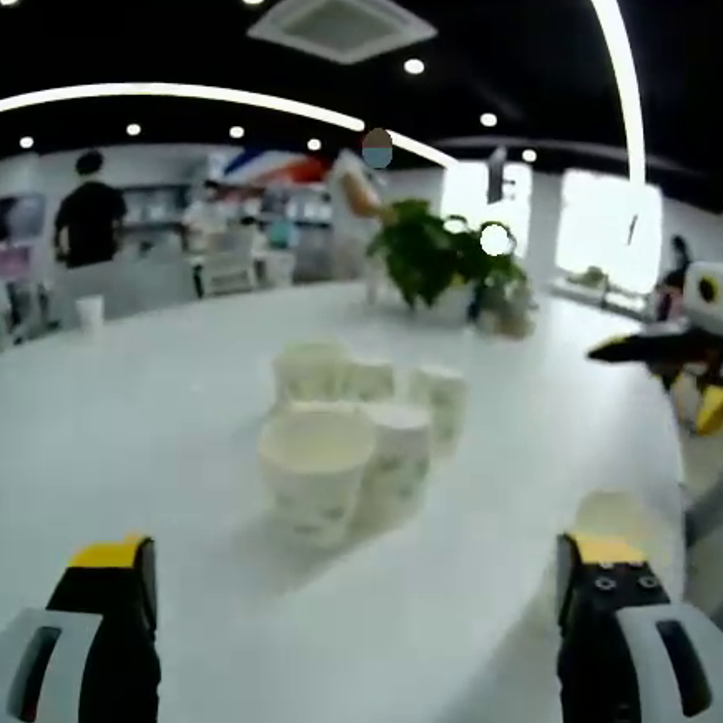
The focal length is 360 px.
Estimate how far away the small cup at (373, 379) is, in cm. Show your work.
Physical size ≈ 5.0 cm
Edge pixels: (343, 379), (393, 379)
Size in pixels = 393 - 343 = 50 px
Depth = focal length * physical size / size in pixels = 360 * 5.0 / 50 = 36.0 cm
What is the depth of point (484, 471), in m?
0.331
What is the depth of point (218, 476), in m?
0.311
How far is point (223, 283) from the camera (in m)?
2.949
